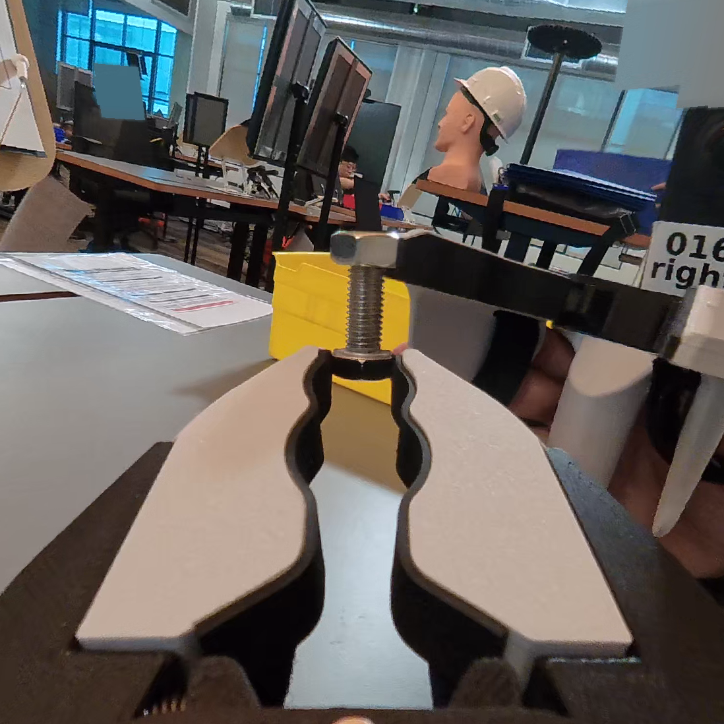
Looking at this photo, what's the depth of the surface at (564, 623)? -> 0.063 meters
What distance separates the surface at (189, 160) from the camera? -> 4.346 meters
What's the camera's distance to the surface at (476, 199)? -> 1.698 meters
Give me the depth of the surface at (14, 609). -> 0.066 meters
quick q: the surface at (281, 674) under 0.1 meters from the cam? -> No
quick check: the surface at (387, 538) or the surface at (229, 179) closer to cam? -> The surface at (387, 538)
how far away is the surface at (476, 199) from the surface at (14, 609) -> 1.764 meters
